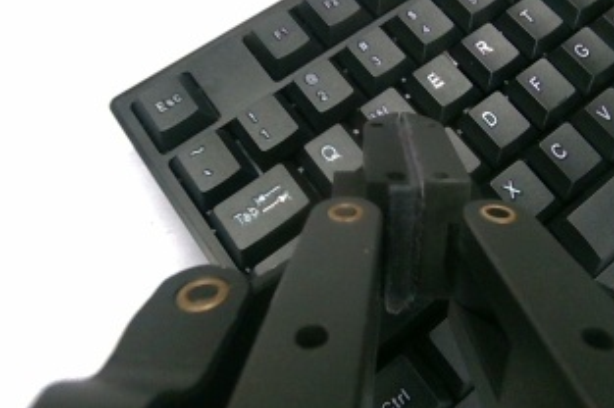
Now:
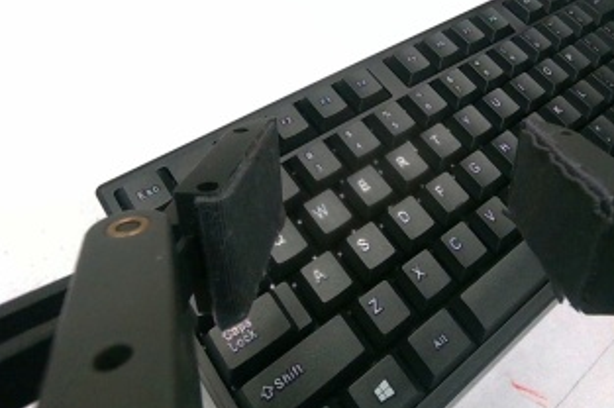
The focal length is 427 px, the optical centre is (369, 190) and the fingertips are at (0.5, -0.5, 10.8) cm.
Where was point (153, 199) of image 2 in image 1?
[176, 110]
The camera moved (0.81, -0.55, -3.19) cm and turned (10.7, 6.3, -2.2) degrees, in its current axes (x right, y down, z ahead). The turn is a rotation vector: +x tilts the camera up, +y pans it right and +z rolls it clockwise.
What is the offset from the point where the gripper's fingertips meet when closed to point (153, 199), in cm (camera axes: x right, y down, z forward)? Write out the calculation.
In image 1: (176, 110)
Lens distortion: small
Corrected for the turn = (176, 110) rotated by (-10.7, -6.3, 2.2) degrees = (123, 180)
Shift in x = 123 - 153 = -30 px
Pixels from centre = 123 - 369 = -246 px
Depth = (focal length · move right - pixels from centre · move ahead) / shift = (427 · 0.81 - (-246) · (-3.19)) / (-30) = (345.87 - 784.74) / (-30) = -438.87 / (-30) = 14.6 cm
Right of the camera = (x - centre x) · depth / focal length = (153 - 369) · 14.6 / 427 = -7.4 cm
Down from the camera = (y - centre y) · depth / focal length = (199 - 190) · 14.6 / 427 = 0.3 cm
Offset = (right, down, depth) - fingertips = (-7.4, 0.3, 14.6) - (0.5, -0.5, 10.8) = (-7.9, 0.8, 3.8) cm
If I closed now, would that point be between the fingertips? no
